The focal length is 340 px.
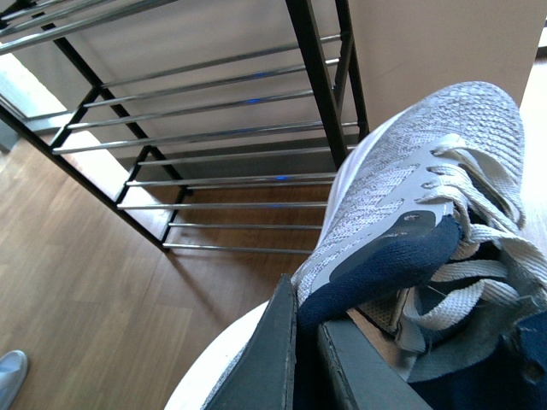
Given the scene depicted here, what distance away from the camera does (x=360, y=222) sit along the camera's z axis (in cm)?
10.7

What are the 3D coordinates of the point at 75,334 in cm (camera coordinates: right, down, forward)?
(-50.1, 31.8, 85.4)

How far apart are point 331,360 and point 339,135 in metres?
0.378

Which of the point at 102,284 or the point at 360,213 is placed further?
the point at 102,284

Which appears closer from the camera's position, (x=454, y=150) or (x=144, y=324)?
(x=454, y=150)

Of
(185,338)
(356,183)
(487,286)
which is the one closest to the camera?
(487,286)

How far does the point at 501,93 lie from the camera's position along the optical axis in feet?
0.507

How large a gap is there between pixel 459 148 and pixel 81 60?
68.0 centimetres

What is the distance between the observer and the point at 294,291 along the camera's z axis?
88 mm

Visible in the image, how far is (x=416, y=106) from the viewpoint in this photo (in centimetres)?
17.2

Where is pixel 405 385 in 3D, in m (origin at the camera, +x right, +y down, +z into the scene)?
(0.024, 0.032, 0.061)

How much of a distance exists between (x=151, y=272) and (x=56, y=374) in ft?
1.030

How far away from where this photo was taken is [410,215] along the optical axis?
9.7 centimetres

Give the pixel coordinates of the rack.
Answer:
[214, 132]

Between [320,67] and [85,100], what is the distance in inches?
18.97

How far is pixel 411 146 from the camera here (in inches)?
5.76

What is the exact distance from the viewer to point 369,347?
0.226 feet

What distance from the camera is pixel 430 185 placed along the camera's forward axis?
0.112 m
